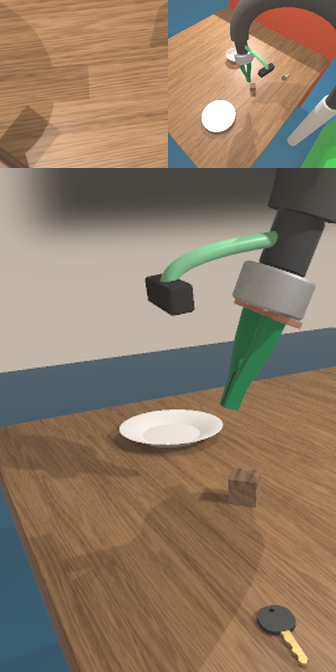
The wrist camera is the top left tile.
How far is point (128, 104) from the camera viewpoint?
0.219m

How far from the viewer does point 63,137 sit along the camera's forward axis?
8.23 inches

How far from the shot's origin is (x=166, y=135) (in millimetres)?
227

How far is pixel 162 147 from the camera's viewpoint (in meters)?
0.227

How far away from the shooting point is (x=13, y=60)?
19.8 centimetres

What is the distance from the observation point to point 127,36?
0.708ft

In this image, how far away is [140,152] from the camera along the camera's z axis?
0.733 ft
